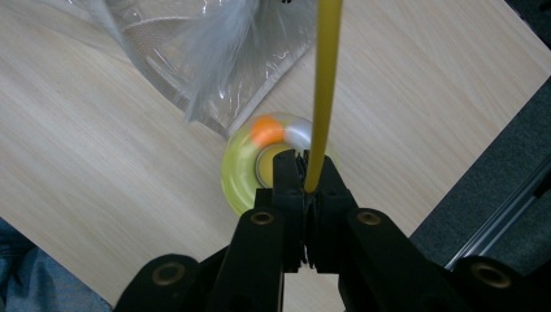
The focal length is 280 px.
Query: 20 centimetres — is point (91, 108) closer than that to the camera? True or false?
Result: false
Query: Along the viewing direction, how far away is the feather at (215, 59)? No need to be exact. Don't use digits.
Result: thirty-two centimetres
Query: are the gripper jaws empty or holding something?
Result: holding something
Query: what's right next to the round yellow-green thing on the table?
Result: a clear plastic bag
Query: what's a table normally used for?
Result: It gives you a flat surface to work at or put things on.
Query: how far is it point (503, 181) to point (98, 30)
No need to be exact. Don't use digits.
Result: one hundred thirty-three centimetres
